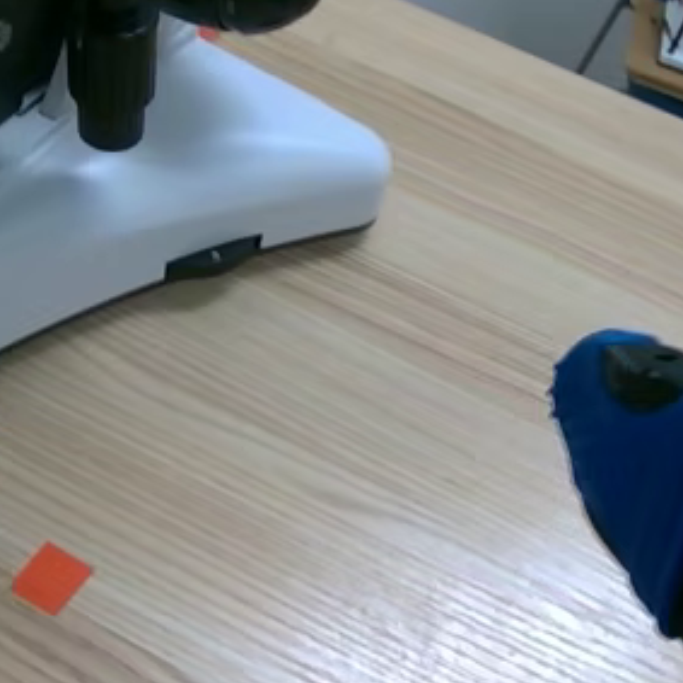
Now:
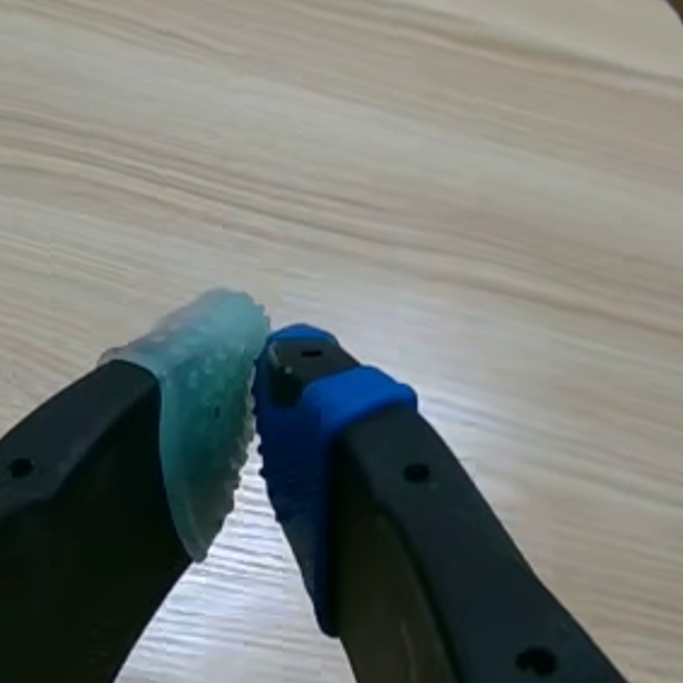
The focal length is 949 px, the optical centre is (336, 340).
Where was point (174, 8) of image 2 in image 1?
out of view
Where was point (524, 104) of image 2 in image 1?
out of view
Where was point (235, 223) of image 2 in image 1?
out of view
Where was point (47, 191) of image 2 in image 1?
hidden
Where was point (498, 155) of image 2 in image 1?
out of view
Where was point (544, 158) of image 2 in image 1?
out of view
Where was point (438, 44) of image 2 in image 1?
out of view
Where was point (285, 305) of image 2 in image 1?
out of view
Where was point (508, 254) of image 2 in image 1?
out of view
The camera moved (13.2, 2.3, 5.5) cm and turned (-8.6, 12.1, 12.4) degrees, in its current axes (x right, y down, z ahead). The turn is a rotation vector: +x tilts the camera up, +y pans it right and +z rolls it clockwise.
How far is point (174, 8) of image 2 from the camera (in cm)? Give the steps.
Same point in image 1: out of view, so can't triangulate
Depth by eye ≈ 41.4 cm
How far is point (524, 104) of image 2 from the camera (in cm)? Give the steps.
Same point in image 1: out of view, so can't triangulate
Depth by eye ≈ 43.2 cm
